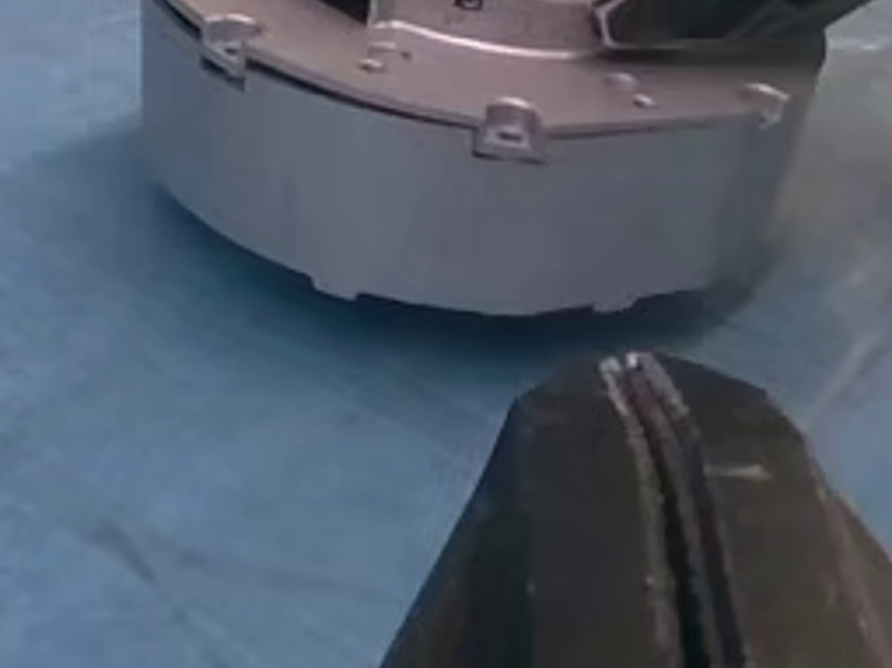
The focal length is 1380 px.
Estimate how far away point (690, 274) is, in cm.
17.3
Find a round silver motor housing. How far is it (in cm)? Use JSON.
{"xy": [390, 106], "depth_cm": 15.1}
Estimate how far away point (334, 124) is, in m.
0.154
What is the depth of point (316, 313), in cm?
17.8
